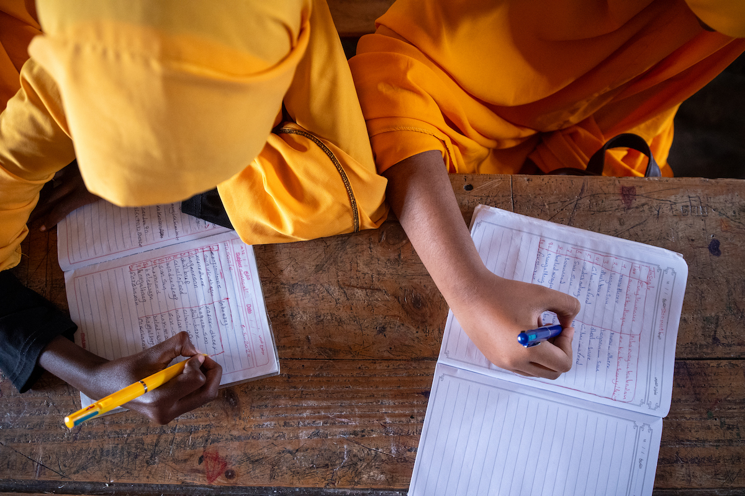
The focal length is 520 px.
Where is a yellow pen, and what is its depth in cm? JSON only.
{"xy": [126, 395], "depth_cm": 40.1}
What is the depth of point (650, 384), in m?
0.448
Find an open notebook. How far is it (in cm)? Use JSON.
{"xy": [164, 286], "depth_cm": 49.0}
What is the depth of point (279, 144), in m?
0.412
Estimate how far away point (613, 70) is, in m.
0.505
